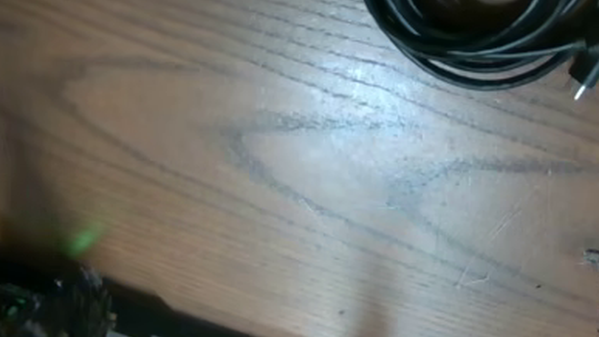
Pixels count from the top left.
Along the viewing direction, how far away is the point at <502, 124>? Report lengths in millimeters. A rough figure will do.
221 mm
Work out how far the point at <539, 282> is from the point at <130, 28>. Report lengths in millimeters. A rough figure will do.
251 mm
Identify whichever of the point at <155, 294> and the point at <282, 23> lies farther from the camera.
the point at <155, 294>
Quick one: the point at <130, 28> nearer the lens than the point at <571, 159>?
nope
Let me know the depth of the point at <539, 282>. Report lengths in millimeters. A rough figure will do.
262 mm
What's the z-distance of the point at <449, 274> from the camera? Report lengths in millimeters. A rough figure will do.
279 mm
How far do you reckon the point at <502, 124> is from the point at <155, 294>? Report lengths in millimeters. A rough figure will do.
273 mm
